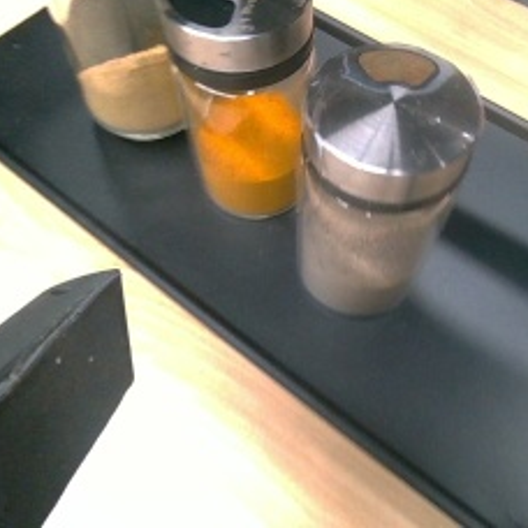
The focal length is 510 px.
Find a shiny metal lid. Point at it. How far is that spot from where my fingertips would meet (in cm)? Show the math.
Where the fingertips would meet: at (358, 279), depth ≈ 11.2 cm
Shiny metal lid: at (392, 103), depth ≈ 16.8 cm
Ahead = object depth - fingertip depth = 16.8 - 11.2 = 5.6 cm
Right of the fingertips ≈ 1.6 cm
Down from the fingertips ≈ -5.6 cm
Distance = √(ahead² + right² + down²) = √(5.6² + 1.6² + (-5.6)²) = 8.1 cm
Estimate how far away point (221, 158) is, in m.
0.242
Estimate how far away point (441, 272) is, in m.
0.268
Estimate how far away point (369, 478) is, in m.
0.226
